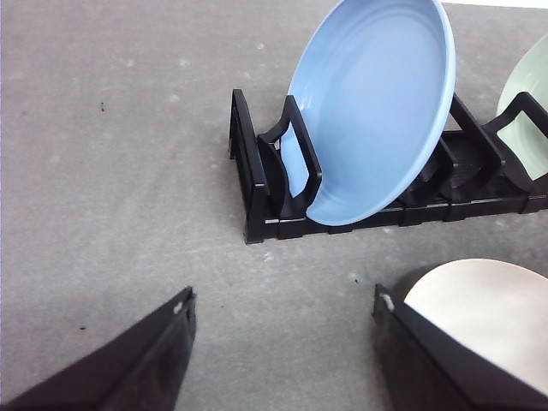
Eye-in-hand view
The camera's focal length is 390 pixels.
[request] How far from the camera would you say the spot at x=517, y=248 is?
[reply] 39.6 cm.
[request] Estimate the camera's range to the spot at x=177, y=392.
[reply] 10.3 cm.
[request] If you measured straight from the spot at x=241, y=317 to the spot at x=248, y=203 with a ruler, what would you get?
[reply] 9.9 cm.
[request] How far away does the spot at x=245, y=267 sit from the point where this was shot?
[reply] 33.7 cm.
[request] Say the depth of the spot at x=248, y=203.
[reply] 34.9 cm.
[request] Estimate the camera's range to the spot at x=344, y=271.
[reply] 34.9 cm.
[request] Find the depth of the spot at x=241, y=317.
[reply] 30.9 cm.
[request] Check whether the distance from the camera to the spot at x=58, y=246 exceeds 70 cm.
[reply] No.
